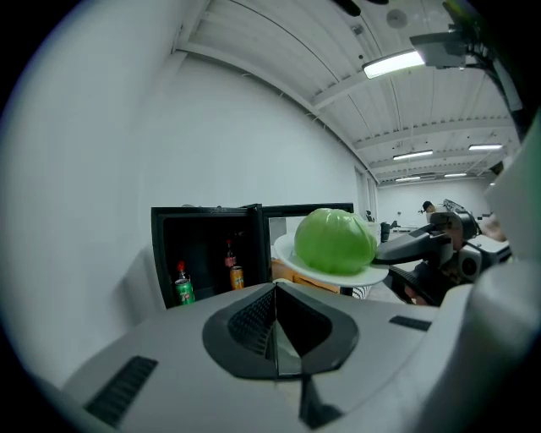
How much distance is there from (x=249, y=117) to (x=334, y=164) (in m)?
1.74

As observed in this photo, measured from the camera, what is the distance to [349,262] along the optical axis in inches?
4.52

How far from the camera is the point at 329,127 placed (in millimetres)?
1995

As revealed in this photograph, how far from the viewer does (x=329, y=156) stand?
2.04 meters

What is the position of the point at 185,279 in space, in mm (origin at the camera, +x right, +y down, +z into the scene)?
(-323, 233, 398)

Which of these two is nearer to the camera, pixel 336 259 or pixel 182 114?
pixel 336 259

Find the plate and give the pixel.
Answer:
(358, 278)

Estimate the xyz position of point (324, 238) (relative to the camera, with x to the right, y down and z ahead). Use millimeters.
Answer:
(53, 22, 123)

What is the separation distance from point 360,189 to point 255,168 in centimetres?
360.0

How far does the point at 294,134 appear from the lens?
4.871 feet

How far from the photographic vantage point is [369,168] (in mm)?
3420

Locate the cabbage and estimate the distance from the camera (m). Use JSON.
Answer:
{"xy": [334, 240], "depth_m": 0.118}

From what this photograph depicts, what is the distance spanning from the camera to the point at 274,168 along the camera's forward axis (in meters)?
1.26

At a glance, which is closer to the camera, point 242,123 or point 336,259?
point 336,259

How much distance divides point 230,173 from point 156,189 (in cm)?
54.9

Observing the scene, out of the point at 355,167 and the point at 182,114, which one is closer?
the point at 182,114

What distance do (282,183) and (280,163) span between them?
226 mm

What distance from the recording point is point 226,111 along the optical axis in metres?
0.93

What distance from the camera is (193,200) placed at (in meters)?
0.81
